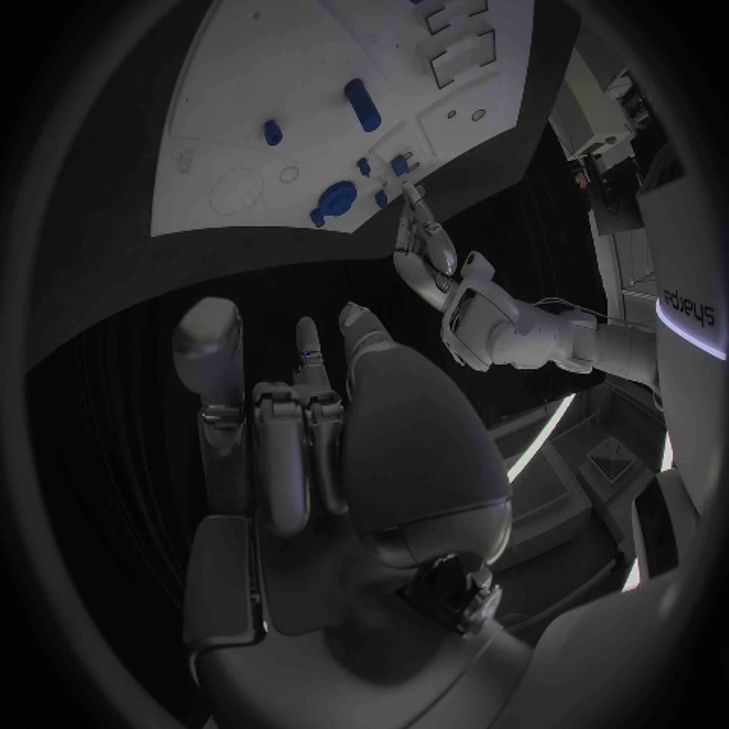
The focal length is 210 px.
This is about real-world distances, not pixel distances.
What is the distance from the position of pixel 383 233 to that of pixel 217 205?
18.30 inches

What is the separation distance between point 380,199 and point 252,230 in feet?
0.723

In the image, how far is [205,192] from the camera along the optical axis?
0.459ft

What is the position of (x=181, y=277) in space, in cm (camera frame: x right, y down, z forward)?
(-27.5, -10.7, 23.1)

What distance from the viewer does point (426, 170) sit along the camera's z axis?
0.979 feet

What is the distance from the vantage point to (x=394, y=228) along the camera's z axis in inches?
21.28

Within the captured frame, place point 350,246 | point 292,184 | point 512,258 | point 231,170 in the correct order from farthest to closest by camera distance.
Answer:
point 512,258, point 350,246, point 292,184, point 231,170

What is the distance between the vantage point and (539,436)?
1.280m

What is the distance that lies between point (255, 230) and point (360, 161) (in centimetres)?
16.9

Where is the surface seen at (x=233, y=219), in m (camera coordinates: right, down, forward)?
(-0.159, -0.145, 0.202)

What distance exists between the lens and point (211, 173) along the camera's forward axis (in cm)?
12.8

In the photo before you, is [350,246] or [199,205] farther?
[350,246]

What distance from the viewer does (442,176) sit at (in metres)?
0.341

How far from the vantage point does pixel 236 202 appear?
7.13 inches

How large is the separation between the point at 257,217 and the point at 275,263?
171 millimetres

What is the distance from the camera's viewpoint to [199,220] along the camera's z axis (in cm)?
16.6

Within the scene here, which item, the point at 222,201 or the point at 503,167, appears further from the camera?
the point at 503,167

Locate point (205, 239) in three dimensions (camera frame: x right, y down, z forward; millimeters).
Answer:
(-204, -132, 205)

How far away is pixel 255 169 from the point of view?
0.513ft

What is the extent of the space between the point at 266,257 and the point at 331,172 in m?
0.196

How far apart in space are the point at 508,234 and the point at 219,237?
4.991 ft

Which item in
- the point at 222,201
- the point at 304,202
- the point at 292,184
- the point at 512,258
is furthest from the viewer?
the point at 512,258

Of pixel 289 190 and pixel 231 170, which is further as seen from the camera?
pixel 289 190
